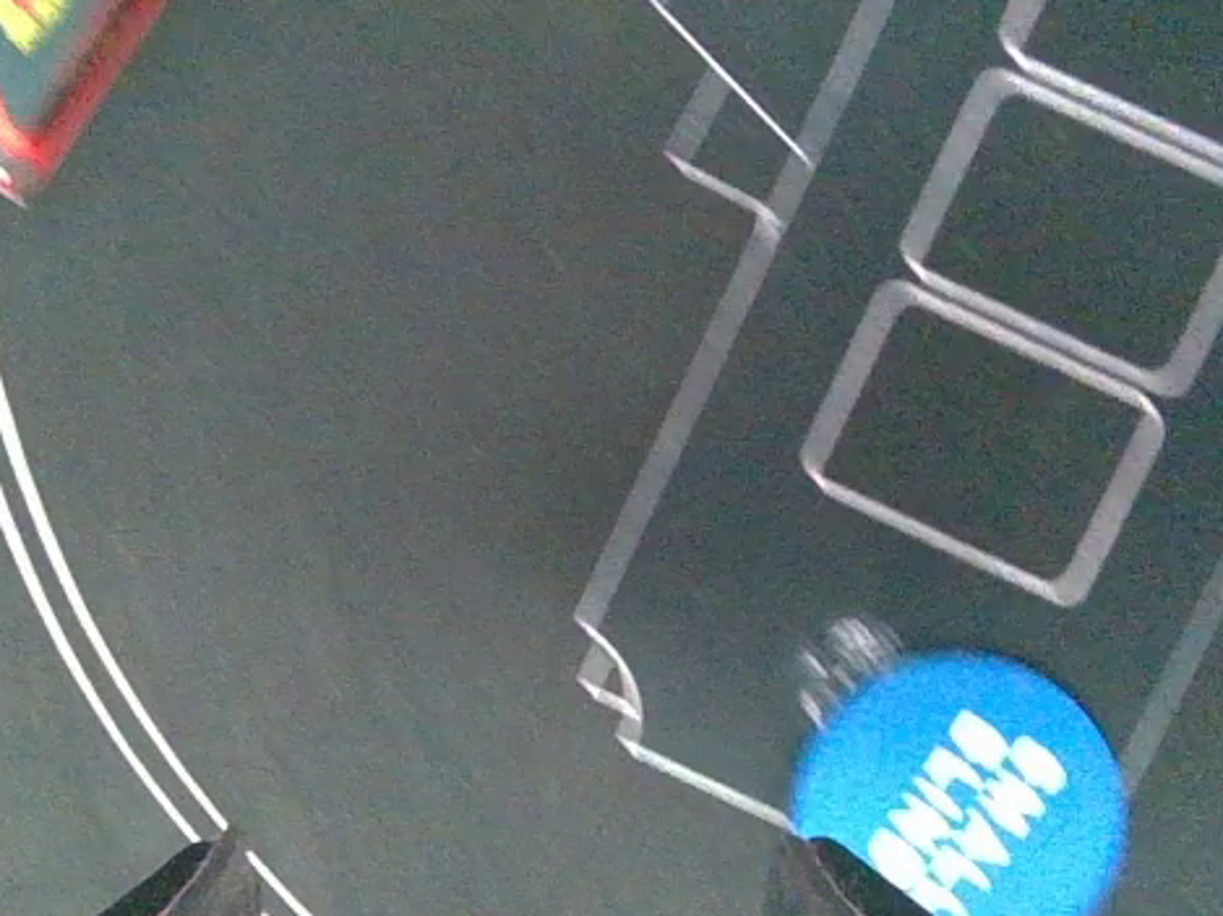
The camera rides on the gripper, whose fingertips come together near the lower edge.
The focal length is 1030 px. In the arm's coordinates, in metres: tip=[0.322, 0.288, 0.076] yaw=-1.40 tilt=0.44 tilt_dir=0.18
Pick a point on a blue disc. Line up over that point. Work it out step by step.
Blue disc: at (966, 773)
Going straight down, the gripper lands at: (512, 742)
Offset right in the image ≈ 0.069 m
Offset up in the image ≈ -0.005 m
Image right, in the arm's axes = (cos(yaw), sin(yaw)) = (cos(-1.40), sin(-1.40)) = (0.170, -0.985)
Image up, in the arm's axes = (-sin(yaw), cos(yaw)) = (0.985, 0.170)
Move = offset right × image right + offset up × image up = 0.069 × (0.170, -0.985) + (-0.005) × (0.985, 0.170) = (0.007, -0.069) m
Target = tip + move = (0.322, 0.288) + (0.007, -0.069) = (0.329, 0.219) m
Length of the move = √(0.007² + (-0.069)²) = 0.069 m
Already lined up (within 0.02 m)? 0.069 ≥ 0.02, so no
